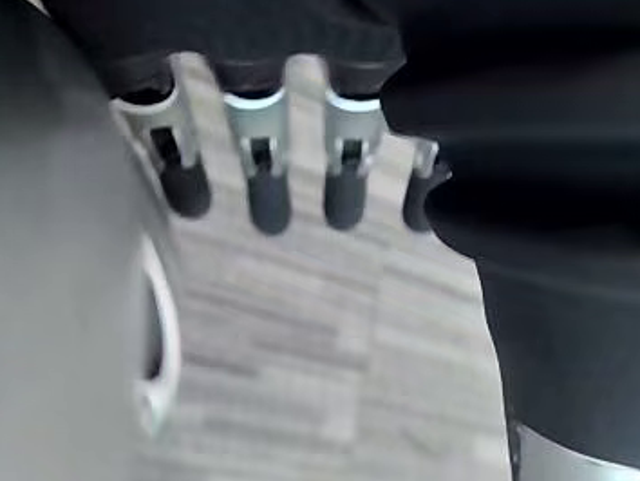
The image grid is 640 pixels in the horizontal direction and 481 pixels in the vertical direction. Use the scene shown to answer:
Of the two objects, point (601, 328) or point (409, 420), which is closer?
point (601, 328)

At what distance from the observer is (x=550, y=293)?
0.357 feet

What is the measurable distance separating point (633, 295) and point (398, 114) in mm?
50

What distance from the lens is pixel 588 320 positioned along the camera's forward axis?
10.6 centimetres

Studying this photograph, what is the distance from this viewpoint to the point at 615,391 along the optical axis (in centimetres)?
11.1

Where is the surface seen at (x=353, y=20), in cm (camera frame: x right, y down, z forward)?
(0.6, -3.9, 10.8)

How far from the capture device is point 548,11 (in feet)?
0.267

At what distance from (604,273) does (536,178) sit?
0.066ft

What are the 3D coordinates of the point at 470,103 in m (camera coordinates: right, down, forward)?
(0.023, -0.021, 0.091)

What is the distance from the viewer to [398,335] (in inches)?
30.27

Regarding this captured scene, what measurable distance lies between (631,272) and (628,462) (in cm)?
5.3

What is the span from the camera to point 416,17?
9.2 cm

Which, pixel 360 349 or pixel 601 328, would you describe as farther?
pixel 360 349

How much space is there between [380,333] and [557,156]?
0.677m

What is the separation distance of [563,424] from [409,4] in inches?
3.63

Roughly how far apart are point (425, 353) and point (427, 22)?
2.419 feet

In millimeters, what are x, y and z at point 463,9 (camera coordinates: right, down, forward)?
(20, -32, 87)

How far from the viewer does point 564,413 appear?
0.120 meters

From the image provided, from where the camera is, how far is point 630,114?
8.1 centimetres

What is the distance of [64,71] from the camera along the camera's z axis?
0.519ft

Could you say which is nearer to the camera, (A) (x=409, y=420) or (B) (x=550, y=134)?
(B) (x=550, y=134)
